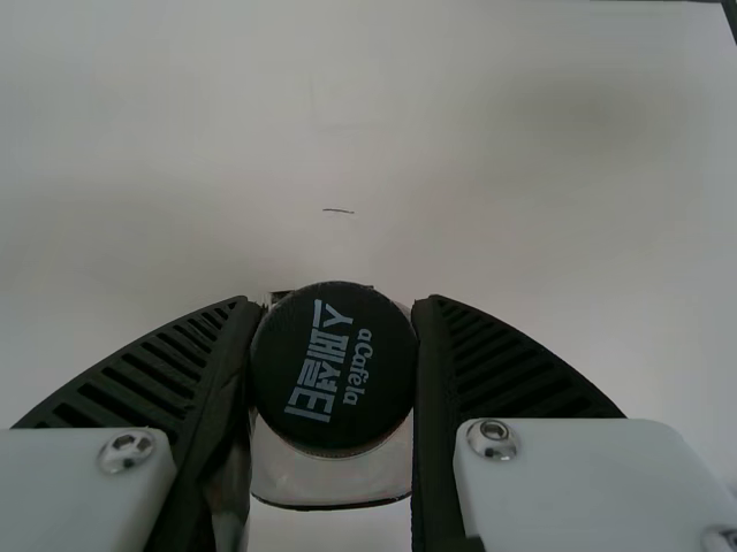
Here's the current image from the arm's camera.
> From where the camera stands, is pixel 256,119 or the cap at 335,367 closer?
cap at 335,367
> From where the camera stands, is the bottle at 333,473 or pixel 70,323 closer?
bottle at 333,473
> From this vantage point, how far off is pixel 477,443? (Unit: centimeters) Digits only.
6.6
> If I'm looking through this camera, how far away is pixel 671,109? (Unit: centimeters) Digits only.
40.3
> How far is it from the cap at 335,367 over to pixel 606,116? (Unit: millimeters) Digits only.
392
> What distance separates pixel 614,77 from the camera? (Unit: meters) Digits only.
0.401
